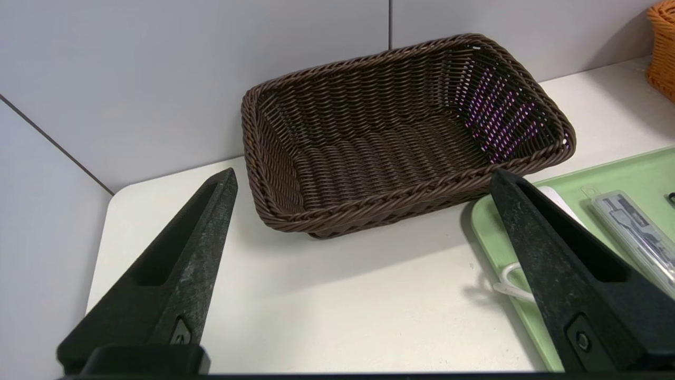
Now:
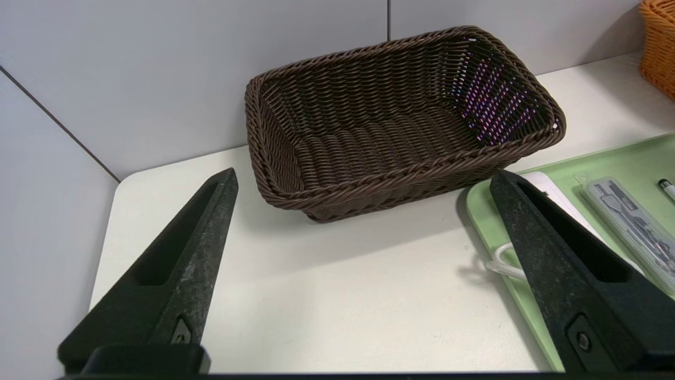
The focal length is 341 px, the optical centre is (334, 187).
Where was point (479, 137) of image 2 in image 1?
[483, 148]
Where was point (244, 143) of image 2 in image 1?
[241, 156]
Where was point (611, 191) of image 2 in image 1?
[621, 206]
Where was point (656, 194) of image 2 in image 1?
[667, 209]
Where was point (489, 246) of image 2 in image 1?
[496, 265]
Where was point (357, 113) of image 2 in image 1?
[358, 123]
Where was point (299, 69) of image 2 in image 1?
[297, 80]
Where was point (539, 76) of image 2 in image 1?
[544, 84]
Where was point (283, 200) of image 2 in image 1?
[283, 222]
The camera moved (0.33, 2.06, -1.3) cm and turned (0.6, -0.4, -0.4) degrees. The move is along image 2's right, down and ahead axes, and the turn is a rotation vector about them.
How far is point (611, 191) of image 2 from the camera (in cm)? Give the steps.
Same point in image 1: (621, 206)
Lens distortion: small
Corrected for the turn = (621, 206) rotated by (-0.6, 0.4, 0.4) degrees = (625, 212)
Disparity in y = 212 - 191 = 21 px
Pixels from centre = 212 - 187 = 25 px
Depth = (focal length · move down - pixels from centre · move ahead) / disparity = (341 · 2.06 - 25 · (-1.3)) / 21 = (702.46 - (-32.5)) / 21 = 734.96 / 21 = 35.0 cm
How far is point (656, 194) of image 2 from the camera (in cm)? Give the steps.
Same point in image 1: (667, 209)
Lens distortion: small
Corrected for the turn = (667, 209) rotated by (-0.6, 0.4, 0.4) degrees = (672, 215)
Disparity in y = 215 - 194 = 21 px
Pixels from centre = 215 - 187 = 28 px
Depth = (focal length · move down - pixels from centre · move ahead) / disparity = (341 · 2.06 - 28 · (-1.3)) / 21 = (702.46 - (-36.4)) / 21 = 738.86 / 21 = 35.2 cm
